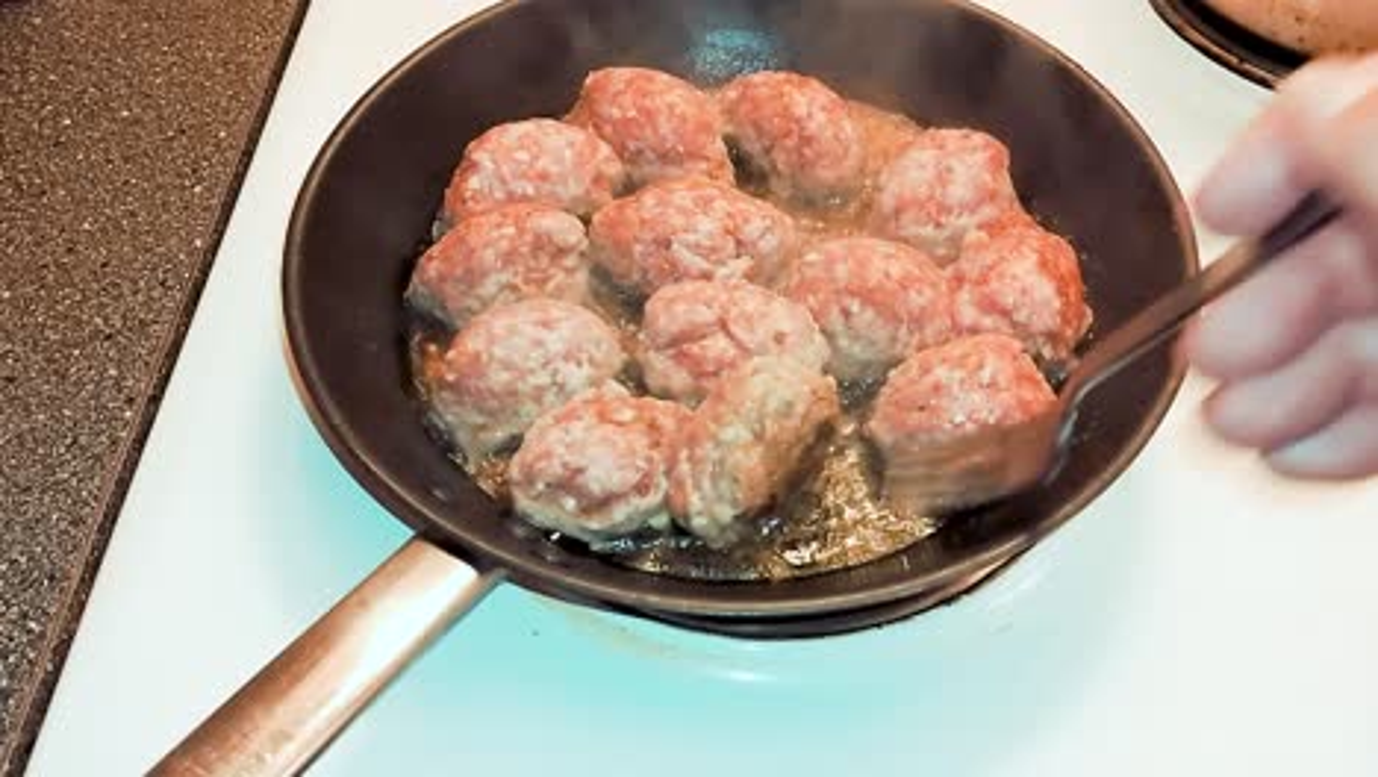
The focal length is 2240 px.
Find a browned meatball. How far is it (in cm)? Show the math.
Location: (690, 236)
Opposite edges: (590, 239), (793, 233)
Apparent span = √((793 - 590)² + (239 - 233)²) = 203 px
Real span ≈ 5.4 cm
Distance = focal length · real span / apparent span = 2240 · 5.4 / 203 = 59.6 cm
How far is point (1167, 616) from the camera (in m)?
0.550
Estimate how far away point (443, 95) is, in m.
0.634
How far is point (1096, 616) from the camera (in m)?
0.549
